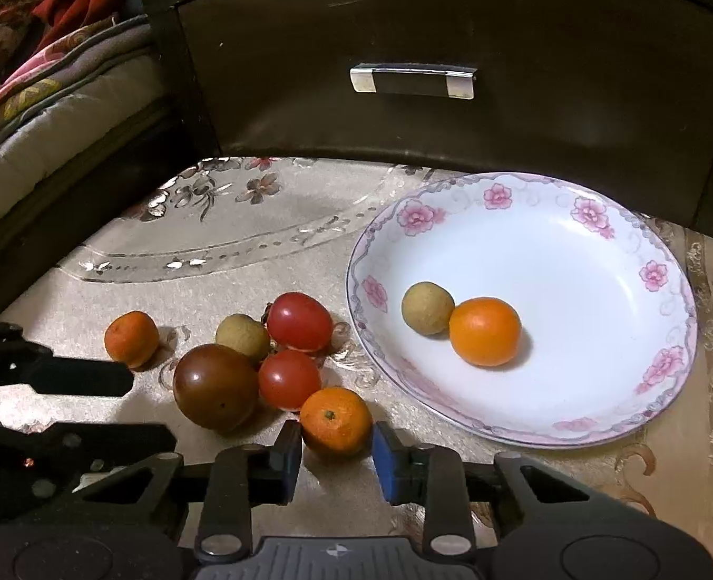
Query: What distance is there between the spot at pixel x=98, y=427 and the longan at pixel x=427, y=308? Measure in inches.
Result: 5.8 in
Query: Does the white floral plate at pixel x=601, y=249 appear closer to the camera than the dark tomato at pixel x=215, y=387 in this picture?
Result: No
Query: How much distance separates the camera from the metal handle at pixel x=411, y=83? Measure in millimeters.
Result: 245 mm
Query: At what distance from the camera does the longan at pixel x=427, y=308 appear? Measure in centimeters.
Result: 17.7 cm
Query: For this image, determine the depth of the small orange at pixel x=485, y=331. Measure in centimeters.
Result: 16.0 cm
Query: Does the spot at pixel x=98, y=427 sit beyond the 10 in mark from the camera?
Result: No
